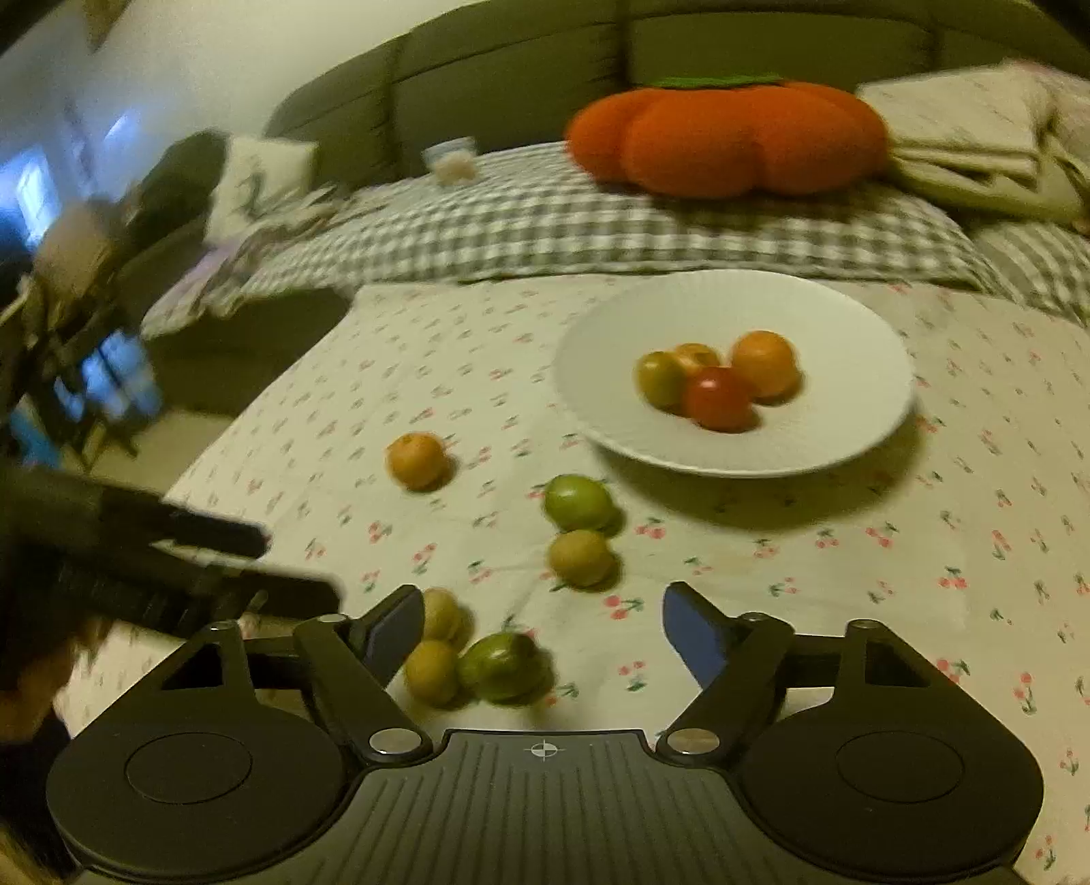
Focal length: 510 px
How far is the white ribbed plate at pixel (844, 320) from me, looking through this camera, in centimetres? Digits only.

27.8

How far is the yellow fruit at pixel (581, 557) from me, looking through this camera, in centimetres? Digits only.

22.0

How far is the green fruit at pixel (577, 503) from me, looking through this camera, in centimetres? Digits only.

24.2

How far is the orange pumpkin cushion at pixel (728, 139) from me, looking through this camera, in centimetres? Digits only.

35.2

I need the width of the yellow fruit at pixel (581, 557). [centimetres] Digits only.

2.6

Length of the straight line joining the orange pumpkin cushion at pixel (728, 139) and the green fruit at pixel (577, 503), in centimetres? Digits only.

35.3

